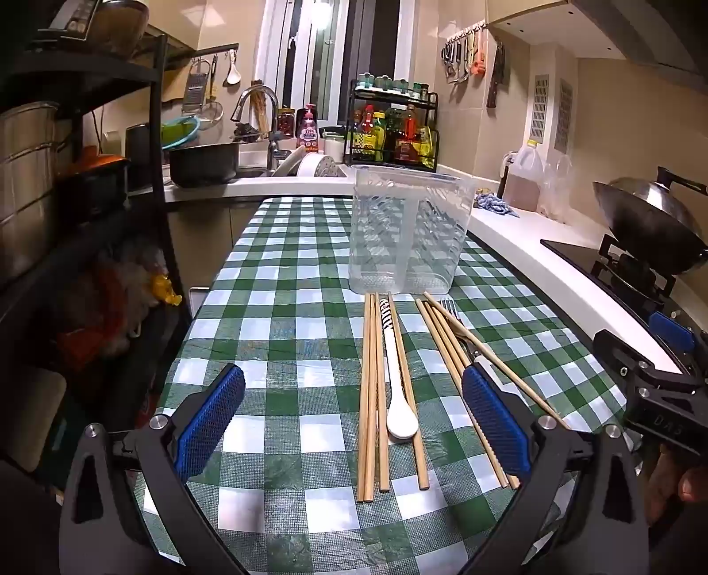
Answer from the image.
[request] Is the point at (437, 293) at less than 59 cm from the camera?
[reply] yep
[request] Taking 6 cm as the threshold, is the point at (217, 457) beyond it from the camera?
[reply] yep
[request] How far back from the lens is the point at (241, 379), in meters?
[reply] Maybe 0.103 m.
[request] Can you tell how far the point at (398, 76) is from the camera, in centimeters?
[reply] About 106.9 cm.
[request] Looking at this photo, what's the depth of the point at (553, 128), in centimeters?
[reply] It's about 64.9 cm away.
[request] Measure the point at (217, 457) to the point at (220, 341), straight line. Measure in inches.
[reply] That's roughly 4.8 in.
